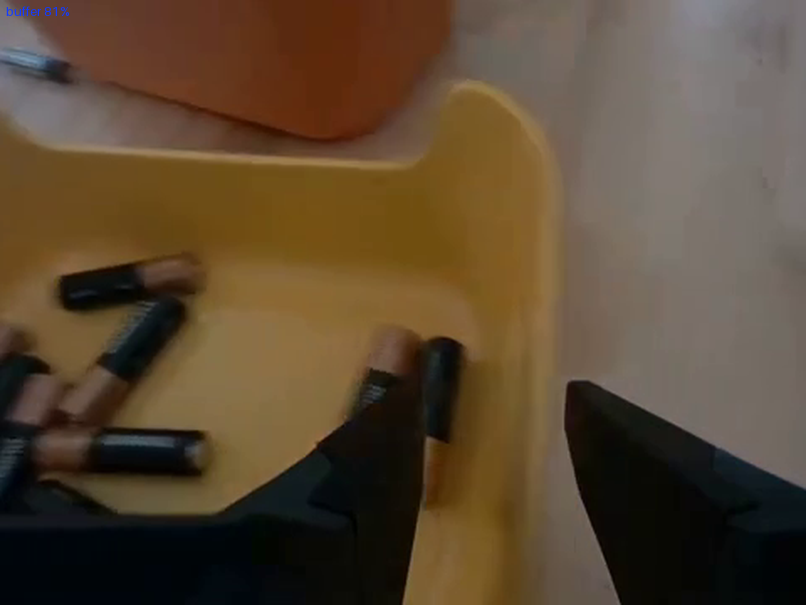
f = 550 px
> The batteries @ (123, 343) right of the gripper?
no
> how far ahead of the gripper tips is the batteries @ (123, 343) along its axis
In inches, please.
2.5 in
